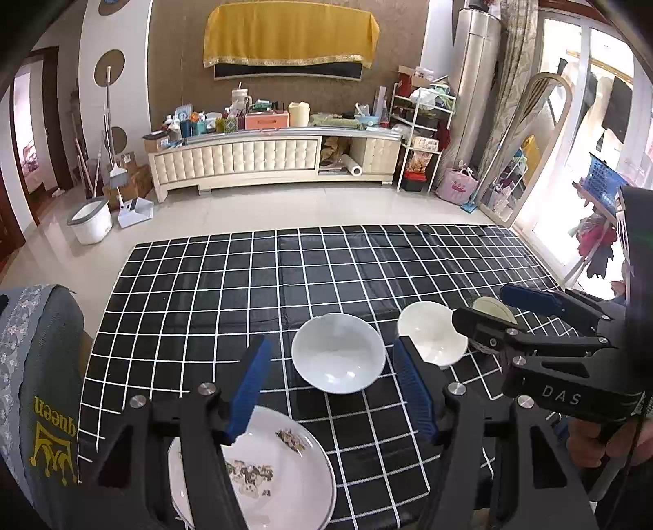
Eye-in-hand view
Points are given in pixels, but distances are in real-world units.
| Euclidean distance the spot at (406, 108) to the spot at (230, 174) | 1.33 m |
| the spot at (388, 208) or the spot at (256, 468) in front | The spot at (256, 468) |
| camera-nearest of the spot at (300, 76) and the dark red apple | No dark red apple in view |
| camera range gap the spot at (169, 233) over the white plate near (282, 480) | 0.98 m |
